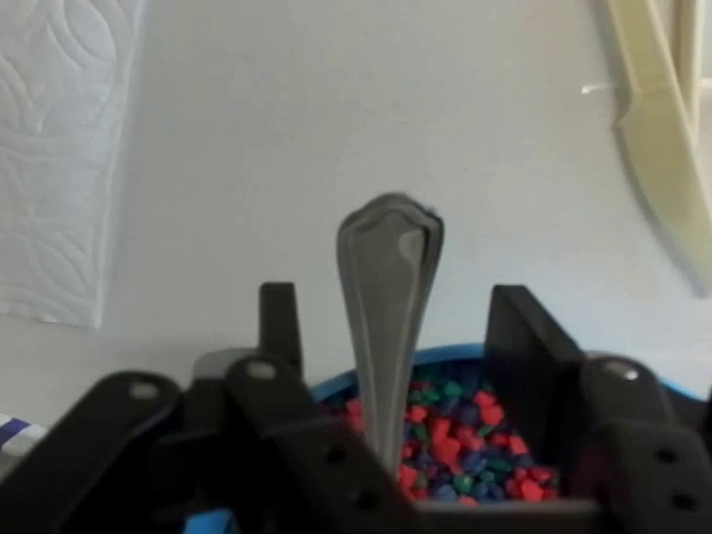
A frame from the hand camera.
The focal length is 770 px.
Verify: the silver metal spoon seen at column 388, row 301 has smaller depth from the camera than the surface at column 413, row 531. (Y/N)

N

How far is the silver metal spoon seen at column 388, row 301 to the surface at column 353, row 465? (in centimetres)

6 cm

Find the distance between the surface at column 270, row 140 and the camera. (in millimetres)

236 mm

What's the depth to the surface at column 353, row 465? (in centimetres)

10 cm

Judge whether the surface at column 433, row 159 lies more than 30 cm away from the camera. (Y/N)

N

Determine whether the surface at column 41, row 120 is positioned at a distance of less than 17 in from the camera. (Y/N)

Y

